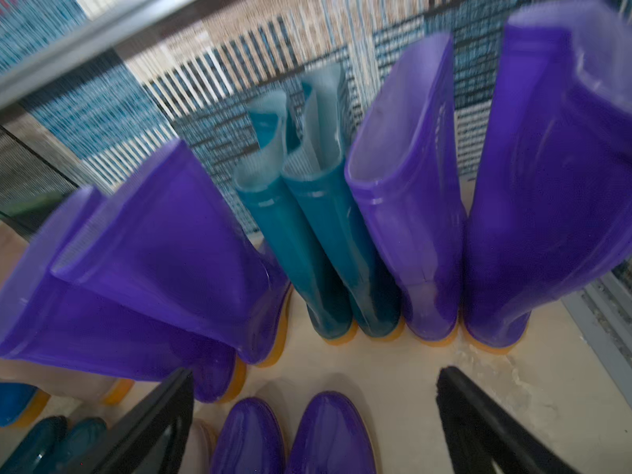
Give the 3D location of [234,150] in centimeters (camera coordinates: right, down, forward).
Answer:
(-15.3, -15.1, 49.7)

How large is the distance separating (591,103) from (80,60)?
54.5 centimetres

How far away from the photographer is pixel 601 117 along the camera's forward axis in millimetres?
120

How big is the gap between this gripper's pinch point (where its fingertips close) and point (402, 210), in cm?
9.7

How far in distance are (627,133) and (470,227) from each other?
6.56 inches

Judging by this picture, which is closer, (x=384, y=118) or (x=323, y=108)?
(x=384, y=118)

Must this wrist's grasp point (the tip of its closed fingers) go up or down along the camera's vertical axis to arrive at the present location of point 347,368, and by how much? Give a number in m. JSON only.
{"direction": "down", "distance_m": 0.110}

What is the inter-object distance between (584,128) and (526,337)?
0.830 ft

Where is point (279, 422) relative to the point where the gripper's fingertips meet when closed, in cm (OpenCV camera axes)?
(-4.7, 16.9, 24.3)

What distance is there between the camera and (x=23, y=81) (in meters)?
0.389

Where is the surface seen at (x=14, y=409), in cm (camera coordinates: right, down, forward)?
(-52.2, 27.8, 46.2)

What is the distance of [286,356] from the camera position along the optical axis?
1.276ft

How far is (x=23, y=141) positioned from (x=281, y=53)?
19.92 inches

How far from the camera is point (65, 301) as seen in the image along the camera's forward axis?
0.199 metres

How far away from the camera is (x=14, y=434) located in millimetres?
482

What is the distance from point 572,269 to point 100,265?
12.41 inches

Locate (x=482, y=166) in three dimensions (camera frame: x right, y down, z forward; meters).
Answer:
(0.159, -0.063, 0.253)

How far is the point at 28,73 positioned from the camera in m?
0.384

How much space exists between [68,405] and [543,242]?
0.724 metres

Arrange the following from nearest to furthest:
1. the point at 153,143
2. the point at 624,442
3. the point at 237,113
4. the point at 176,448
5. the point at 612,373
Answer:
1. the point at 176,448
2. the point at 624,442
3. the point at 612,373
4. the point at 237,113
5. the point at 153,143

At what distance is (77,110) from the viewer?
1.473 feet

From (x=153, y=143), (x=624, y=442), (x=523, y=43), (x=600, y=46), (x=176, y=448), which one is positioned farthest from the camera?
(x=153, y=143)

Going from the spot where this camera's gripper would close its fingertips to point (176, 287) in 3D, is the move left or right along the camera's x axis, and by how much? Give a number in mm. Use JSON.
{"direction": "left", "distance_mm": 132}

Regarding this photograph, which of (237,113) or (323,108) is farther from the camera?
(237,113)

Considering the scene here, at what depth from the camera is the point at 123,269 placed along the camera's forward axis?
214 millimetres

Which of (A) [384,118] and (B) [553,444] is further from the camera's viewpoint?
(B) [553,444]

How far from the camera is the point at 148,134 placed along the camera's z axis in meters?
0.480
